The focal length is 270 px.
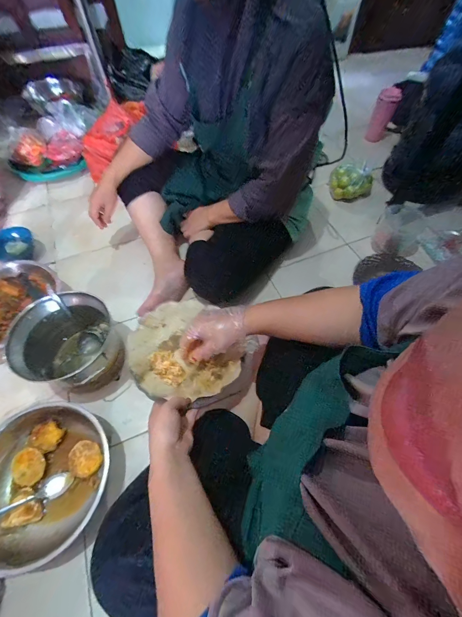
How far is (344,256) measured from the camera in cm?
86.4

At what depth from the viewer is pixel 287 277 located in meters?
0.817

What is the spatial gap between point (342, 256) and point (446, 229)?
0.352 meters

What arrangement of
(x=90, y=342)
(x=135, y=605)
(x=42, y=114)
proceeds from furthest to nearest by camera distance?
(x=42, y=114)
(x=90, y=342)
(x=135, y=605)

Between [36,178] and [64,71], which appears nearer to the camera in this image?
[36,178]

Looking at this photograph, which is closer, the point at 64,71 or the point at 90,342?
the point at 90,342

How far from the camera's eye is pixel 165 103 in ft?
2.244

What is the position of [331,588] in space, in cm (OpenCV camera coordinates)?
(5.1, 14.3, 13.6)

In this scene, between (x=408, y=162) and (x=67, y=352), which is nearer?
(x=67, y=352)

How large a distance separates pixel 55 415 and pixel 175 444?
0.373 metres

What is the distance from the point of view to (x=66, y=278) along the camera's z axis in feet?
2.697

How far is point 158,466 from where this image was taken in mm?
355

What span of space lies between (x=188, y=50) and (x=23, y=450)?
908 millimetres

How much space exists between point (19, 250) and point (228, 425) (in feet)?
2.757

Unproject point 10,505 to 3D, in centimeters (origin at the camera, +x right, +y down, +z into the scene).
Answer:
(-41.7, 37.1, 50.5)

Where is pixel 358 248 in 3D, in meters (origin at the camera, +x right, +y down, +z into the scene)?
(0.420, -0.197, 0.883)

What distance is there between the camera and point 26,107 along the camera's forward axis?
3.835 feet

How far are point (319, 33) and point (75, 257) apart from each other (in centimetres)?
82.4

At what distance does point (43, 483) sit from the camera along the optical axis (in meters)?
0.533

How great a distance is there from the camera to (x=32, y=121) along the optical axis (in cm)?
117.6

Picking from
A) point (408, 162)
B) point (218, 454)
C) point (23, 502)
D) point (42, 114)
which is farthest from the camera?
point (42, 114)

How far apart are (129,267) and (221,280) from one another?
30.9cm

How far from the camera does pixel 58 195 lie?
3.333 feet
